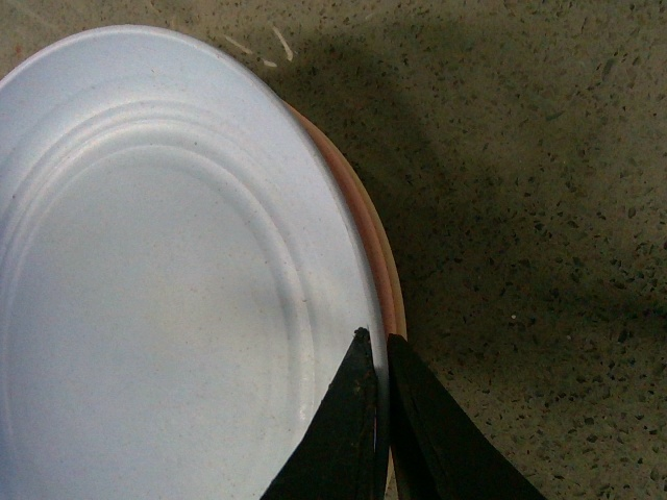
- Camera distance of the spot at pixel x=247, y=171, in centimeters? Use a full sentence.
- The distance between the lens and the spot at pixel x=247, y=171 is 13.4 centimeters.
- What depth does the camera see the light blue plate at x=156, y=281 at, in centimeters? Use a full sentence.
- In this image, the depth of the light blue plate at x=156, y=281 is roughly 14.6 centimeters.
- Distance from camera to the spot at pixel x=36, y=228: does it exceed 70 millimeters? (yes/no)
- Yes.
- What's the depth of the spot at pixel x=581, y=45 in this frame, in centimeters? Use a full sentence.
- The z-distance from the camera to the spot at pixel x=581, y=45 is 13.8 centimeters.
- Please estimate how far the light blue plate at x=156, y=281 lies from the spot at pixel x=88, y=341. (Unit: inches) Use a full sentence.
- The actual distance between the light blue plate at x=156, y=281 and the spot at pixel x=88, y=341 is close to 1.6 inches.
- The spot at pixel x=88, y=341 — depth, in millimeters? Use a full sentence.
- The distance from the camera to the spot at pixel x=88, y=341 is 157 millimeters.
